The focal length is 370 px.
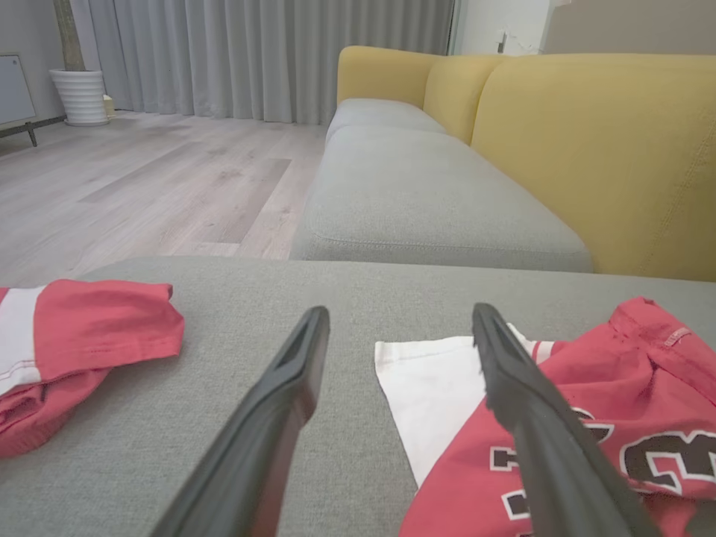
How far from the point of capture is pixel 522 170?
1036 millimetres

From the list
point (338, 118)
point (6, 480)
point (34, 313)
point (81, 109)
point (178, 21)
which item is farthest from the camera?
point (178, 21)

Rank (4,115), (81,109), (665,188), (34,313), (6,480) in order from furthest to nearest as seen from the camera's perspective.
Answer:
1. (81,109)
2. (4,115)
3. (665,188)
4. (34,313)
5. (6,480)

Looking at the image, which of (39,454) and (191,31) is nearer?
(39,454)

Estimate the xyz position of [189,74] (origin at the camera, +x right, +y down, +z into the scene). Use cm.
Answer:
(-150.0, -173.8, 345.8)

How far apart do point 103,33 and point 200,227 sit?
3.07 metres

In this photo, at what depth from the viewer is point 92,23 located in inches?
128.09

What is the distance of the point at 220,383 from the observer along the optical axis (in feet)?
0.90

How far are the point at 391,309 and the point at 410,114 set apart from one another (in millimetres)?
1877

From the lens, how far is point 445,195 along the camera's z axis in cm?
74.0

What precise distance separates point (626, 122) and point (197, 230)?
4.388 ft

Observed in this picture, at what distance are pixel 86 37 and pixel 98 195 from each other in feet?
7.96

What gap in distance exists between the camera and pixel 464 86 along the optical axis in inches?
64.92

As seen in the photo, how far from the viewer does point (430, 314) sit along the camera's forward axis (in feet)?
1.16

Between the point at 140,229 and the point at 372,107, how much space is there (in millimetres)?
1371

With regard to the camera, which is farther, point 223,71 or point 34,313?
point 223,71

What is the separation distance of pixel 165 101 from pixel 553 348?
4.12 m

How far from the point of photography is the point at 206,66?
3421 mm

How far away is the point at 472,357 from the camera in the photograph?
289mm

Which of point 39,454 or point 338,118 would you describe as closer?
point 39,454

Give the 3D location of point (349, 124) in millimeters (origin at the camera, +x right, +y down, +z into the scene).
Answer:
(-32, -615, 1594)

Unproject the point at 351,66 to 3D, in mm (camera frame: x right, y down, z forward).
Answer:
(-38, -1418, 2615)

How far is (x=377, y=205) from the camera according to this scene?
2.258 feet
